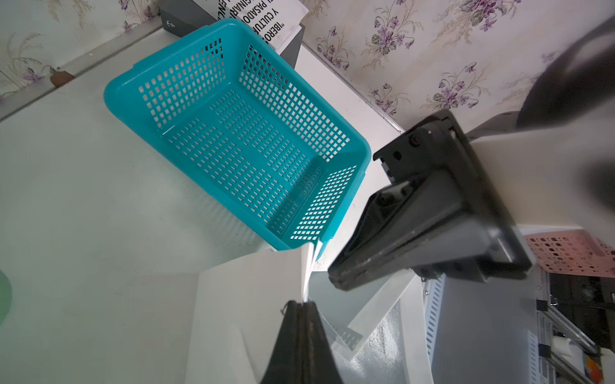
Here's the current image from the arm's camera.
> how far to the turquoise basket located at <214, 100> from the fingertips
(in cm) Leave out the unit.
44.1
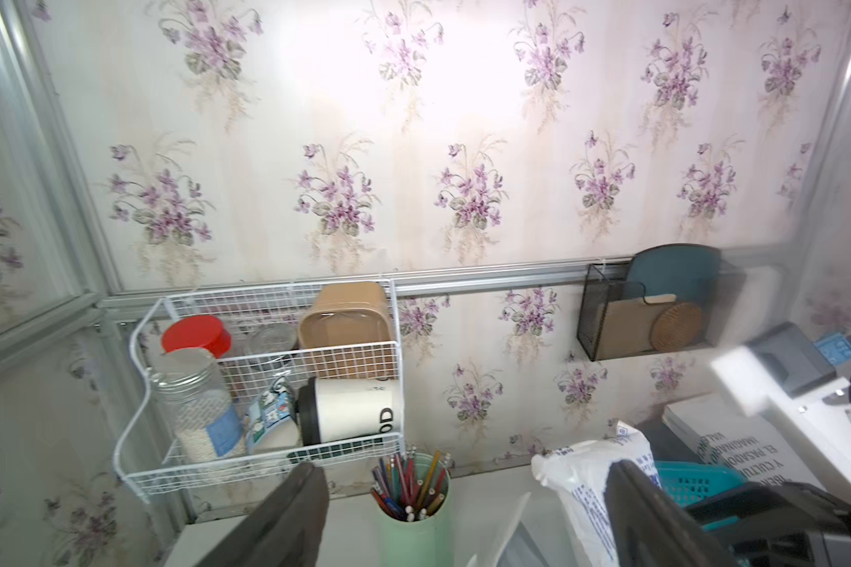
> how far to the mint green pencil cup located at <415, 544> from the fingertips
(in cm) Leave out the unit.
42.9
